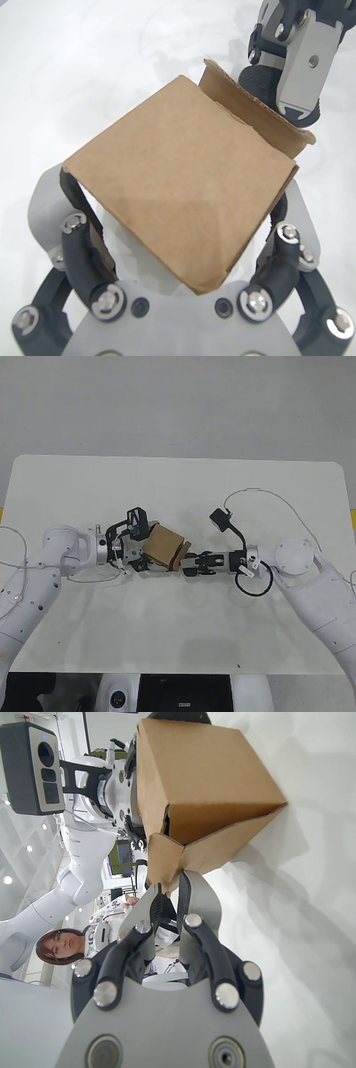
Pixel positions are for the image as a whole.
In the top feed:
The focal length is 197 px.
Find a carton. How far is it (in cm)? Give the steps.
Location: (180, 147)
Edge pixels: (139, 104), (262, 222)
Apparent size = sqrt((262 - 139)^2 + (222 - 104)^2) = 170 px
True size: about 8.5 cm
Depth = focal length * true size / apparent size = 197 * 8.5 / 170 = 9.8 cm
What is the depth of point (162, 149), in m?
0.09
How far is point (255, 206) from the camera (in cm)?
9.1
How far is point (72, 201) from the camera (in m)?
0.08
